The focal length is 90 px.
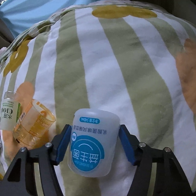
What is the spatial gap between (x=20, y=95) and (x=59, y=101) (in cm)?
16.1

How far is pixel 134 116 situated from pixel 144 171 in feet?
0.31

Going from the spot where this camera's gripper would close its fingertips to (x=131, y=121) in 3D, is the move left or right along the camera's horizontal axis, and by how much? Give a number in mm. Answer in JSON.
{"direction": "right", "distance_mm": 56}

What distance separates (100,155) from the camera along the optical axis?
80mm

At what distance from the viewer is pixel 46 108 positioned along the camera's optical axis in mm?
159

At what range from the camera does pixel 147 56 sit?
0.513 feet

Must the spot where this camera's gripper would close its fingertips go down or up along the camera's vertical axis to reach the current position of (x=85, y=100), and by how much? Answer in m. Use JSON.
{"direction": "up", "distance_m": 0.038}

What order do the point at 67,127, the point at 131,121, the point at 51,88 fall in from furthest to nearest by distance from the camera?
1. the point at 51,88
2. the point at 131,121
3. the point at 67,127

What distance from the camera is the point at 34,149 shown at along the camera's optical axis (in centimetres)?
6.1

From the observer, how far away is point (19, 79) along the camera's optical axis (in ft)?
0.78

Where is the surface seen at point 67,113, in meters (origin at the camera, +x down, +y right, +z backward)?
(0.029, -0.055, -0.160)

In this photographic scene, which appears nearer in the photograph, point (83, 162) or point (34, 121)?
point (83, 162)

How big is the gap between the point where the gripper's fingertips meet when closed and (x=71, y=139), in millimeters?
42

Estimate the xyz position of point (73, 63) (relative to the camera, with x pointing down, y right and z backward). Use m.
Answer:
(-0.078, -0.054, -0.195)

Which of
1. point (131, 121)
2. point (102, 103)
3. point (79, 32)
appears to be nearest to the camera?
point (131, 121)

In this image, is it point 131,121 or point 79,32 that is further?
point 79,32

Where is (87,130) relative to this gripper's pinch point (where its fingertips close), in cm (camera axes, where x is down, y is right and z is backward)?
(-1.1, -0.6, 4.0)

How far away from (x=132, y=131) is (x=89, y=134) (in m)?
0.07

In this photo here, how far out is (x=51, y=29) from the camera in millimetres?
283

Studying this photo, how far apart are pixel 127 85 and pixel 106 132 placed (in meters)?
0.10

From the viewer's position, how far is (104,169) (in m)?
0.08

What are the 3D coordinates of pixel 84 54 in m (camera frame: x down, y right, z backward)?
(-0.099, -0.031, -0.194)

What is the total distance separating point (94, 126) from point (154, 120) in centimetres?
9.6

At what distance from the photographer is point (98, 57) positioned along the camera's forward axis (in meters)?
0.18

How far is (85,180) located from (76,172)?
6.2 centimetres

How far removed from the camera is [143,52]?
0.527ft

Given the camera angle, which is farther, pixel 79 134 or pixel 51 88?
pixel 51 88
